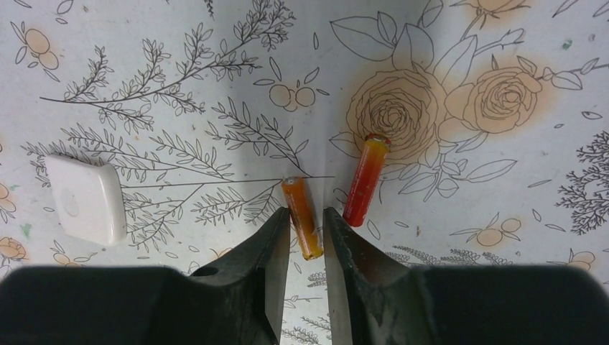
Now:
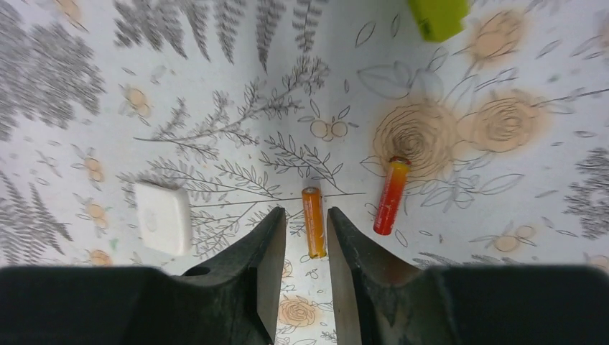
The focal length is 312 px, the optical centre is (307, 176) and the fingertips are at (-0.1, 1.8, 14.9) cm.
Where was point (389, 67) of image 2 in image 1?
[370, 19]
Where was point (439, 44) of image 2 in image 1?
out of view
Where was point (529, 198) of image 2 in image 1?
[520, 187]
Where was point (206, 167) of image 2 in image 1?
[139, 138]
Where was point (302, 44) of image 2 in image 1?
out of view
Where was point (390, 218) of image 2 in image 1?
[362, 207]
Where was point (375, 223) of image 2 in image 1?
[344, 212]
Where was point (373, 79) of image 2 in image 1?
[350, 33]
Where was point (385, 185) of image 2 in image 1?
[358, 167]
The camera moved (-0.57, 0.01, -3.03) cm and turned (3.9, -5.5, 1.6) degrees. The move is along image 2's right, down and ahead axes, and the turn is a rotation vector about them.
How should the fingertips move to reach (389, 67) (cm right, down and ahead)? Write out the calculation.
Same point in image 1: (370, 19)
Lens distortion: small
Corrected for the turn = (370, 19) rotated by (-3.9, 5.5, -1.6) degrees = (395, 39)
Parallax in y = 39 - 67 = -28 px
Pixels from centre = 39 - 176 = -137 px
Depth = (focal length * move down - pixels from centre * move ahead) / parallax = (312 * 0.01 - (-137) * (-3.03)) / (-28) = (3.12 - 415.11) / (-28) = -411.99 / (-28) = 14.7 cm
Right of the camera = (x - centre x) * depth / focal length = (389 - 307) * 14.7 / 312 = 3.9 cm
Down from the camera = (y - centre y) * depth / focal length = (67 - 176) * 14.7 / 312 = -5.1 cm
From the fingertips = (right, down, depth) - fingertips = (3.9, -5.1, 14.7) - (-0.1, 1.8, 14.9) = (4.0, -6.9, -0.2) cm
Between the fingers? no
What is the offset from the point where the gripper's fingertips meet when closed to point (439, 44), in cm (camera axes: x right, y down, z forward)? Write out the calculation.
Same point in image 1: out of view, so can't triangulate
Depth by eye ≈ 13.7 cm
Right of the camera = (x - centre x) * depth / focal length = (439 - 307) * 13.7 / 312 = 5.8 cm
Down from the camera = (y - centre y) * depth / focal length = (44 - 176) * 13.7 / 312 = -5.8 cm
From the fingertips = (right, down, depth) - fingertips = (5.8, -5.8, 13.7) - (-0.1, 1.8, 14.9) = (5.9, -7.6, -1.2) cm
Between the fingers? no
